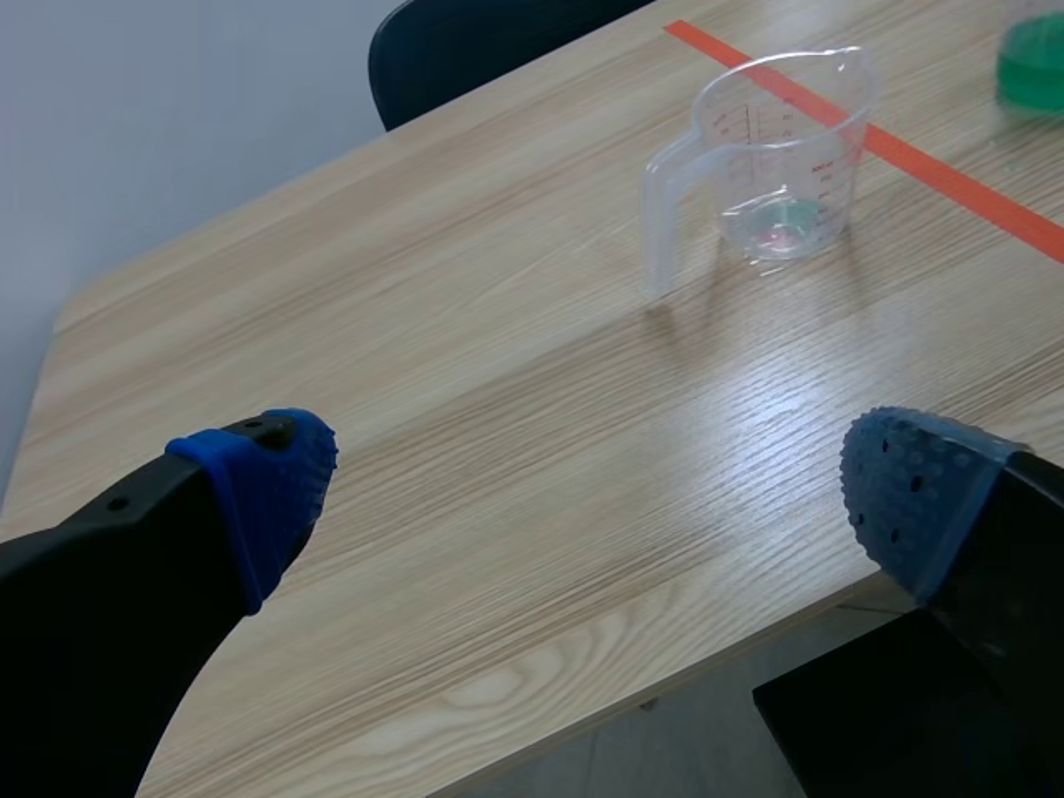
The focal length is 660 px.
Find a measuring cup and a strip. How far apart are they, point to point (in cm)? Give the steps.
Measuring cup: pixel (818, 103), depth ~ 36.9 cm
Strip: pixel (973, 195), depth ~ 37.3 cm
Gap in the image plane ~ 10.4 cm
Depth gap = 37.3 - 36.9 = 0.4 cm
Distance = sqrt(gap in the image plane**2 + depth gap**2) = sqrt(10.4**2 + 0.4**2) = 10.4 cm
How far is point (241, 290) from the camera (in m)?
0.55
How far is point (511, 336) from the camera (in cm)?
41.9
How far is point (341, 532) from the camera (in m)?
0.36
